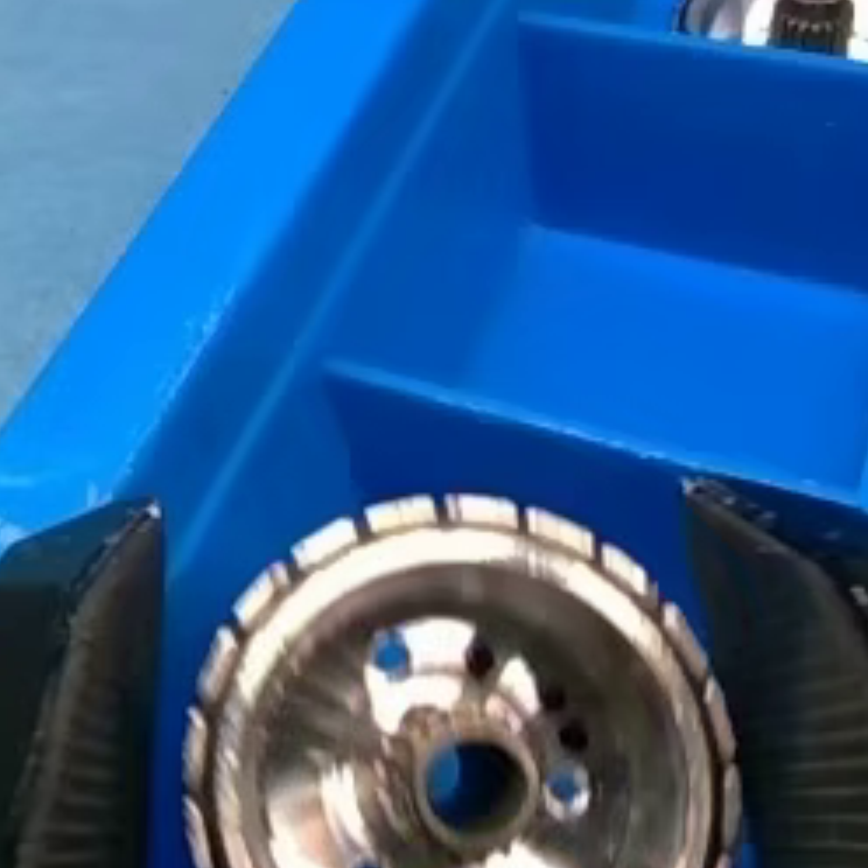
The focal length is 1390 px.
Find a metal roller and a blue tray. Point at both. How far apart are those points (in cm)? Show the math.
Metal roller: pixel (460, 757), depth ≈ 10.5 cm
Blue tray: pixel (477, 330), depth ≈ 18.7 cm
Difference in the image plane ≈ 3.6 cm
Depth difference = 18.7 − 10.5 = 8.2 cm
Distance = √(difference in the image plane² + depth difference²) = √(3.6² + 8.2²) = 9.0 cm
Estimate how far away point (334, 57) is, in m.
0.15
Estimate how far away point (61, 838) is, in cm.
7.1
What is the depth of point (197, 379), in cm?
12.2
